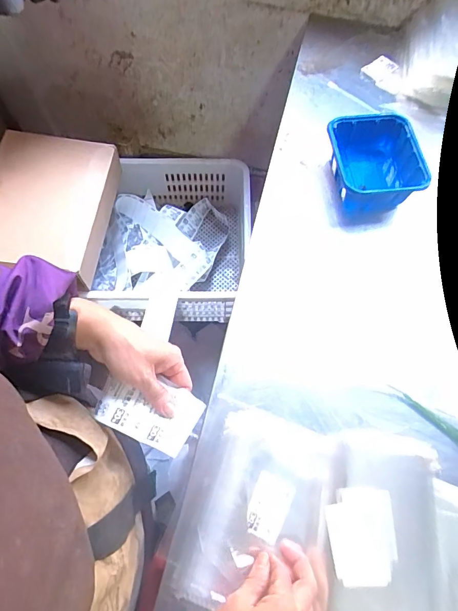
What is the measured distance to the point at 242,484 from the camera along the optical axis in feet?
1.34

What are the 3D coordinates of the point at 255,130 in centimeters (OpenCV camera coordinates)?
(7.4, -47.8, 102.0)

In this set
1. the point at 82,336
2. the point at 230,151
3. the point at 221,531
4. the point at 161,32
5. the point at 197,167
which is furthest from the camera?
the point at 230,151

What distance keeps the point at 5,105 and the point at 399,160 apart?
1.27 metres

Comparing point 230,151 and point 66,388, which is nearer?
point 66,388

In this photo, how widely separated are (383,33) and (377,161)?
290 mm

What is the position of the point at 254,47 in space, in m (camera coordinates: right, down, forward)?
(0.055, -0.557, 0.806)

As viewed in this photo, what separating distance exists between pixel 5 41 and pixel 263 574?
1.38m

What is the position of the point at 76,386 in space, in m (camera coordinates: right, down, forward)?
(-0.147, 0.078, 0.358)

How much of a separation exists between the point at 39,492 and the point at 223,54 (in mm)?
932

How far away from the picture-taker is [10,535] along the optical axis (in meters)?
0.18

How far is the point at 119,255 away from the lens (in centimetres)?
101.9

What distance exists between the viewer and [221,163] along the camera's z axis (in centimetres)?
100.3

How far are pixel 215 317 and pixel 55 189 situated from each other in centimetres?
48.4

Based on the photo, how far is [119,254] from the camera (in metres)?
1.02

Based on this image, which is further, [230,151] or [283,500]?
[230,151]

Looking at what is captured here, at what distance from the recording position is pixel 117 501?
35.1cm

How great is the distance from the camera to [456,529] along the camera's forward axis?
1.285 feet

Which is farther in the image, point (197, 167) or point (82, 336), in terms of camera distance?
point (197, 167)

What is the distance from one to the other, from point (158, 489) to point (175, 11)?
1.19m

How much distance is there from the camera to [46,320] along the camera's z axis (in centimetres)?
31.2

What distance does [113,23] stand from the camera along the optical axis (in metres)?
0.88

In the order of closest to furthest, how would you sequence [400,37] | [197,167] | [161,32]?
1. [400,37]
2. [161,32]
3. [197,167]
